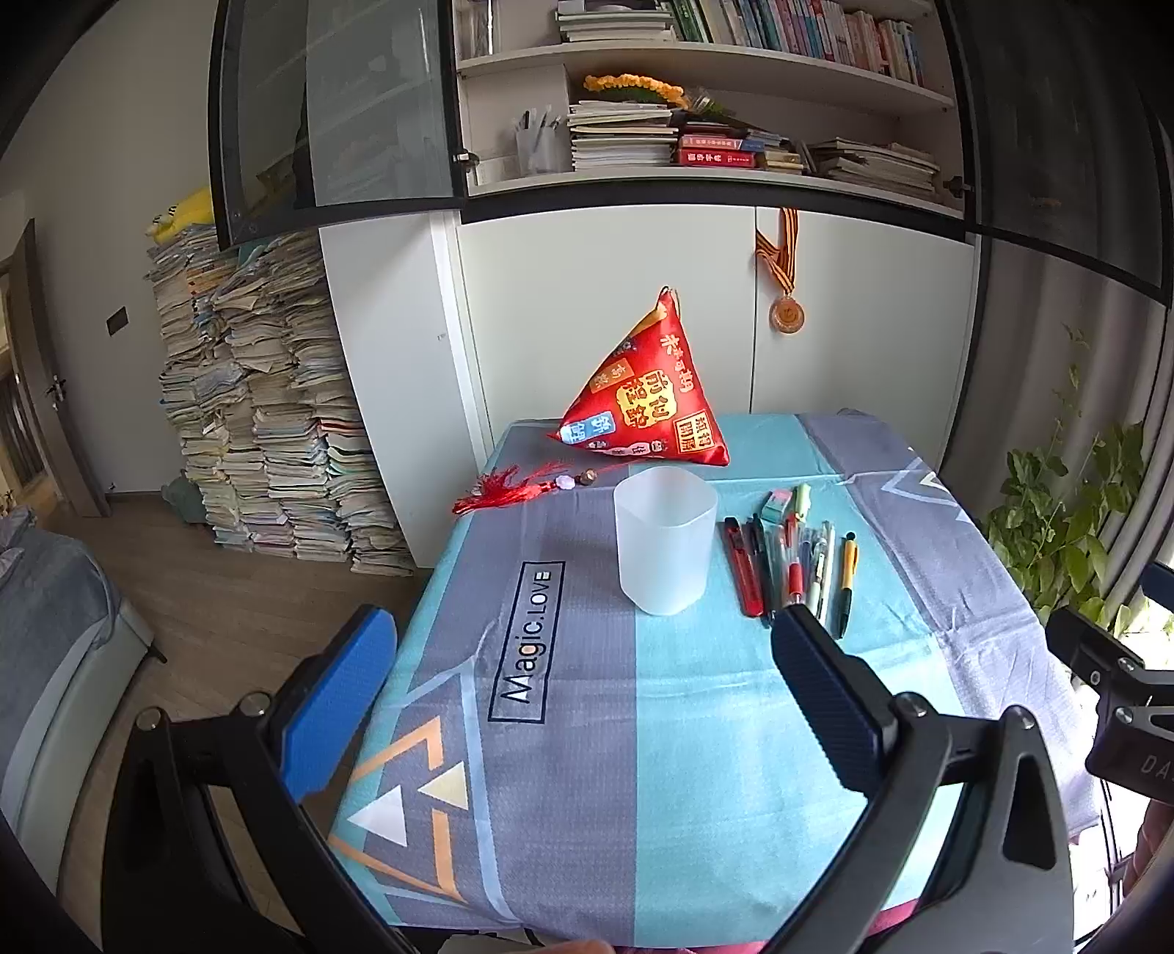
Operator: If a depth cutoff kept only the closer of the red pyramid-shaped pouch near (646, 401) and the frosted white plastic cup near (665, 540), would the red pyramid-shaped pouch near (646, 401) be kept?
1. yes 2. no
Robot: 2
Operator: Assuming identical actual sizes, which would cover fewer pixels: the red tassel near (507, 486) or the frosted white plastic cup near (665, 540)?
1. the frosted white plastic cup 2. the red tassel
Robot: 2
